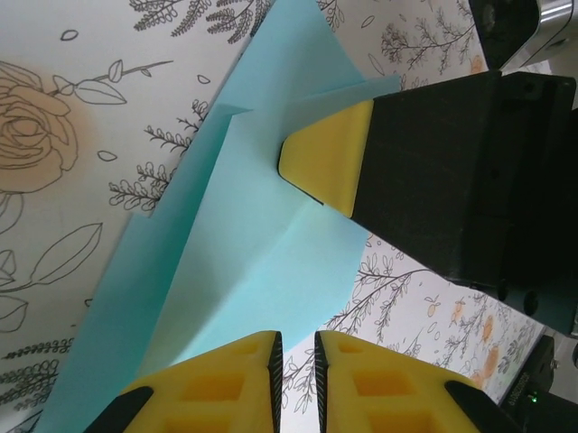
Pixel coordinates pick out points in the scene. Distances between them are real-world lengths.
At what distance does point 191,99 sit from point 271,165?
36mm

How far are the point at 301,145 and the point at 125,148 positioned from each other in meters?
0.06

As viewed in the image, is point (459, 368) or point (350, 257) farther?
point (459, 368)

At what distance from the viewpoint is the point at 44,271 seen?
8.8 centimetres

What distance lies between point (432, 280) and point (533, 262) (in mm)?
133

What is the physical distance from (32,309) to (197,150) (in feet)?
0.20

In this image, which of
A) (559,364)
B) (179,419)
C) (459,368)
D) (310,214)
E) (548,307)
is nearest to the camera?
(179,419)

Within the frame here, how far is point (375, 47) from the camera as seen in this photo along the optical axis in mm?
161

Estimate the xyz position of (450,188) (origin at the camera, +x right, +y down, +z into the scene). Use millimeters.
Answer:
(42, -8, 93)

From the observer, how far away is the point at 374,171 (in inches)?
3.95

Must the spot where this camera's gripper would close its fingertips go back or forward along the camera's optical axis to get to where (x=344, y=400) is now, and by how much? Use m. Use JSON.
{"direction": "back", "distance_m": 0.034}

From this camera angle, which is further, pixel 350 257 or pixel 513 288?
pixel 350 257

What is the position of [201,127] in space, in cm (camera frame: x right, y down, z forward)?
(-2.9, -2.8, 11.1)

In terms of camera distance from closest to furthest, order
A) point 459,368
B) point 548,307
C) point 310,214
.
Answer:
point 548,307, point 310,214, point 459,368

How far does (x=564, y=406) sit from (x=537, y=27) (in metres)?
0.36

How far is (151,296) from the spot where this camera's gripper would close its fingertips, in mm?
47

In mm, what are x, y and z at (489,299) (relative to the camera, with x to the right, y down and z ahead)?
(163, 68, 287)

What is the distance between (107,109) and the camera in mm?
93

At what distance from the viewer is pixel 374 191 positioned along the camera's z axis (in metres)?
0.10

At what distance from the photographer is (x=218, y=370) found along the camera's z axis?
71 mm

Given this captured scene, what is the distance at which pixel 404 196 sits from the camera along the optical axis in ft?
0.32

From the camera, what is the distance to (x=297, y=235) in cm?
14.2

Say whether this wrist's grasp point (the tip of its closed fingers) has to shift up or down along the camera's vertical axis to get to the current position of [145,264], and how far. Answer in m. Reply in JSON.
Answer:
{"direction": "up", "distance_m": 0.020}

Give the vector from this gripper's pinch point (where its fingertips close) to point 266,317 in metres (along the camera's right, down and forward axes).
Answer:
(-0.012, 0.005, 0.043)

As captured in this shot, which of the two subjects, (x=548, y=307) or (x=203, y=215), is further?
(x=203, y=215)

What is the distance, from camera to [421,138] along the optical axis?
0.315ft

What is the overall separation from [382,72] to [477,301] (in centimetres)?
19.8
